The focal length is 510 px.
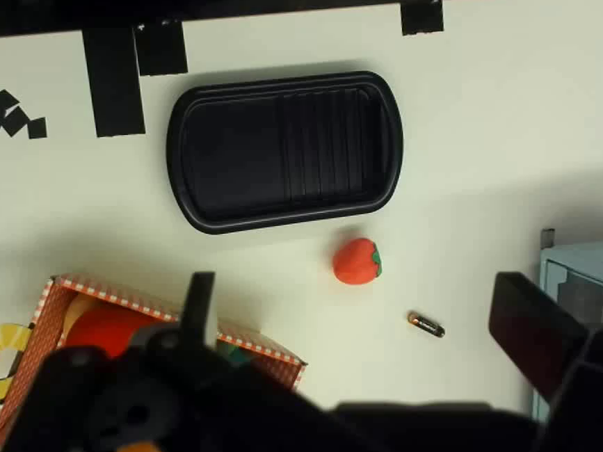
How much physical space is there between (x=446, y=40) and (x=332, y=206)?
0.22 meters

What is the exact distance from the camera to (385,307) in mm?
642

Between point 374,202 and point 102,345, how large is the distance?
0.32 m

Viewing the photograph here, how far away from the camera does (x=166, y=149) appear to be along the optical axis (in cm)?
52.3

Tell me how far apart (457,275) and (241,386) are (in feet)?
1.98

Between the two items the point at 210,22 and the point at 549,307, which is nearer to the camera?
the point at 549,307

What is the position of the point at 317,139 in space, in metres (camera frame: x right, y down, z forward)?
(0.017, -0.095, 0.564)

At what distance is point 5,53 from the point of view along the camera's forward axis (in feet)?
1.57

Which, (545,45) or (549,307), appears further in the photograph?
(545,45)

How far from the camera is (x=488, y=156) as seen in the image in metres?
0.63

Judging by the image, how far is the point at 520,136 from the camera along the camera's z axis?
63.3 centimetres

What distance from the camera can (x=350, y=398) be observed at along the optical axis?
2.170ft

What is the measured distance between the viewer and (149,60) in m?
0.51

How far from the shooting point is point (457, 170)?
2.039ft

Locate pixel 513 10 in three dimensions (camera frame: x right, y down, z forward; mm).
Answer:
(234, -240, 593)

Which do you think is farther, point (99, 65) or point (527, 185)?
point (527, 185)

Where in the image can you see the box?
(27, 376)

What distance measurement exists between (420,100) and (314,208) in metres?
0.17
